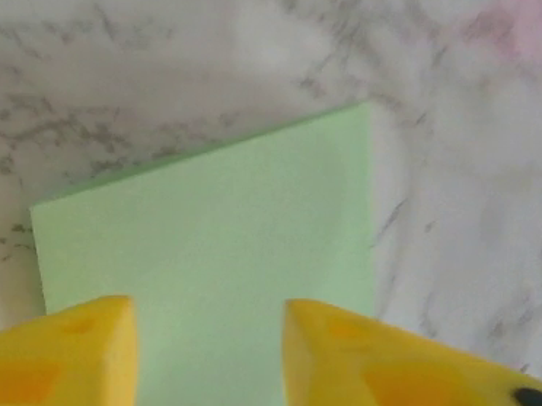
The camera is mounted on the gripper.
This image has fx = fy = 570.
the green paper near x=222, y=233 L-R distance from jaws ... Right 0.1 inches
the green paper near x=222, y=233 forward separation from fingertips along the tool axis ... 1.3 inches
